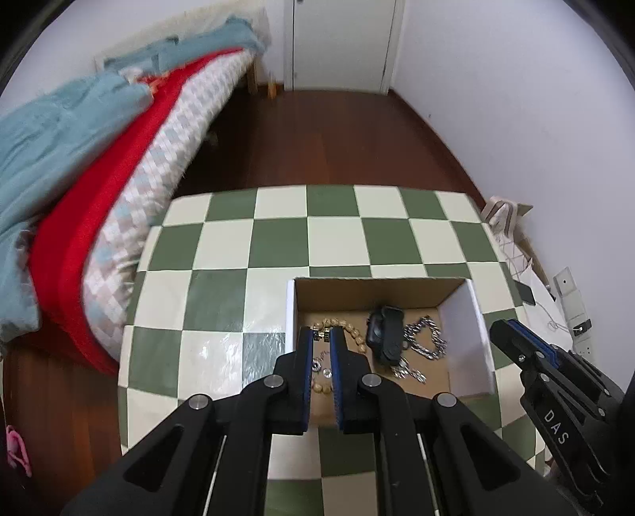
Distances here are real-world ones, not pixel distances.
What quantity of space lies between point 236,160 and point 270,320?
1.103 metres

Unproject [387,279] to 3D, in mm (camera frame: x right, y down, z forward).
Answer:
(60, 9, 209)

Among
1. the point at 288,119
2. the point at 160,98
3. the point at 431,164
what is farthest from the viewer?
the point at 288,119

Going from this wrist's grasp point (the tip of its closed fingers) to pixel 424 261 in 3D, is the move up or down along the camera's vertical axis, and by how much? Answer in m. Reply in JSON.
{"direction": "up", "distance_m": 0.046}

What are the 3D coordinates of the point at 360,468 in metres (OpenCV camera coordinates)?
(0.041, 0.197, 0.180)

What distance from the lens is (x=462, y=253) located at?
31.8cm

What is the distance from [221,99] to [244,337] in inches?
34.34

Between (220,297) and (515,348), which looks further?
(220,297)

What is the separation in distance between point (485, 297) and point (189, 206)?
461 mm

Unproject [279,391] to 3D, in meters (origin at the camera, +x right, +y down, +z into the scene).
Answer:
(-0.012, 0.038, 0.068)

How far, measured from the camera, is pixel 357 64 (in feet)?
4.879

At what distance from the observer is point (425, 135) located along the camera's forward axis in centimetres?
135.8

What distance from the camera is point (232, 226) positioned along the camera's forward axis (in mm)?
320

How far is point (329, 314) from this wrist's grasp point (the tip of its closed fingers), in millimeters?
131

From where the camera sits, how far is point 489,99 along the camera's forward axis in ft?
2.344

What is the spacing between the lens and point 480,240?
33.5 centimetres

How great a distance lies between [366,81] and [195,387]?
92.24 inches

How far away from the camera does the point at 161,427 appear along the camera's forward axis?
0.045m

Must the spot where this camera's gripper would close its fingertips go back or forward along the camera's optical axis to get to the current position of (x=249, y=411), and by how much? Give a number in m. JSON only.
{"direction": "back", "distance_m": 0.073}

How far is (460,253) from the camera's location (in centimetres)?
31.9

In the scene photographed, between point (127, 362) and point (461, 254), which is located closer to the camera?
point (127, 362)

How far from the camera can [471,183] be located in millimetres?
1026

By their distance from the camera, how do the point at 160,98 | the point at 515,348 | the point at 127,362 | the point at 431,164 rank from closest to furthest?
the point at 515,348
the point at 127,362
the point at 160,98
the point at 431,164

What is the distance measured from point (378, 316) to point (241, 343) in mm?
146

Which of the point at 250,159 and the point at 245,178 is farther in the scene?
the point at 250,159

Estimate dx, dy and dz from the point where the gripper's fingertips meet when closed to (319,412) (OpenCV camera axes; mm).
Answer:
(0, 105, 78)

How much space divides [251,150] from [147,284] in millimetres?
1098
